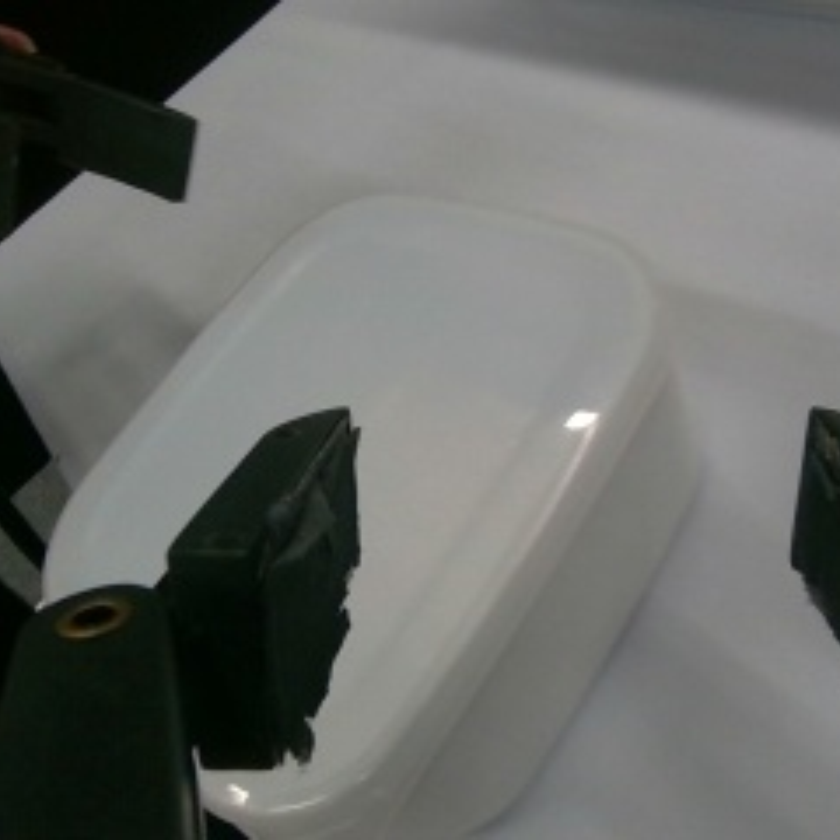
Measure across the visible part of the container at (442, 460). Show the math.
True span ≈ 12.5 cm
Edges: (189, 347), (596, 673)
Span in the image = √((596 - 189)² + (673 - 347)²) = 521 px
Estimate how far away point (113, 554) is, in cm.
16.2
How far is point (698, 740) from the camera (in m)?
0.159
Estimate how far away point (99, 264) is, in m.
0.368
